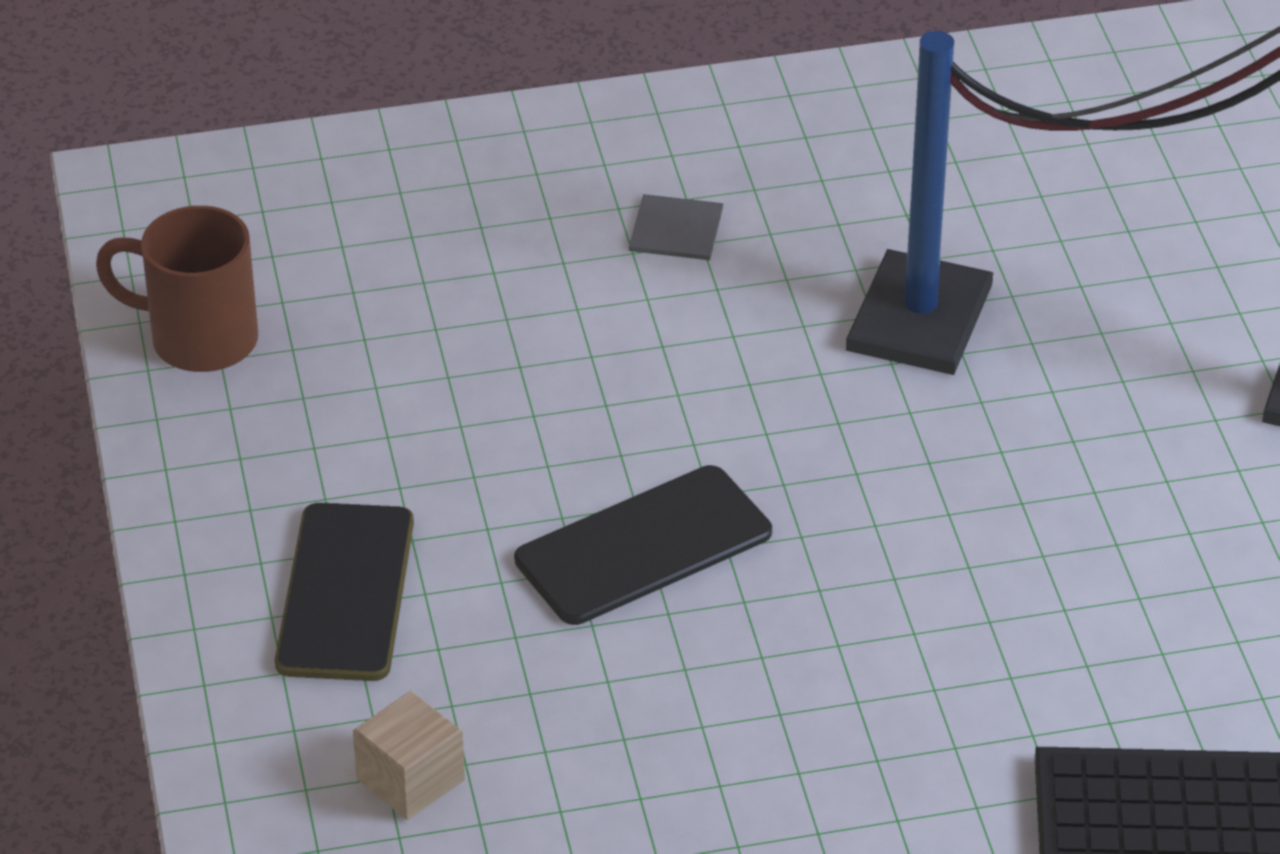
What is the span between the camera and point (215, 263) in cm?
261.1

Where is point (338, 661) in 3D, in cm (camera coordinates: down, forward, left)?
(14.2, 238.9, 18.2)

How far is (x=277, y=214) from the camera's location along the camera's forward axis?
2.703m

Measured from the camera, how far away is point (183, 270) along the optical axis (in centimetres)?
261.2

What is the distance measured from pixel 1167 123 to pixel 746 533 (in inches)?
14.32

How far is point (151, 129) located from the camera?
3.730 meters

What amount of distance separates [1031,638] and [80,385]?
129.8 cm

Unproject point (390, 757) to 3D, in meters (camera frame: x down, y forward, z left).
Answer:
(0.191, 2.284, 0.144)

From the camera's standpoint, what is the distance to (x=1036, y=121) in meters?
2.479

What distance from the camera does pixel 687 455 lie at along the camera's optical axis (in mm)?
2530

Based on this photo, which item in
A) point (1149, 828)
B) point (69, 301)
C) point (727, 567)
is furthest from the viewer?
point (69, 301)

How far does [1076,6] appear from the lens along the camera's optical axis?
12.679 ft

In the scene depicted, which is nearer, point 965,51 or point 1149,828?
point 1149,828

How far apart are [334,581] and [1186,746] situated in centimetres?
52.9

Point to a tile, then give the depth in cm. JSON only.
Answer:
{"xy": [676, 227], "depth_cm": 268.6}

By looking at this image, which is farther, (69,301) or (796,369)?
(69,301)

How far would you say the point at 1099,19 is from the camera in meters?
2.859

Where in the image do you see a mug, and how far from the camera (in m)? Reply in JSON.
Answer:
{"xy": [192, 286], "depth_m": 2.537}

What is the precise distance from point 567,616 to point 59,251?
4.299 ft
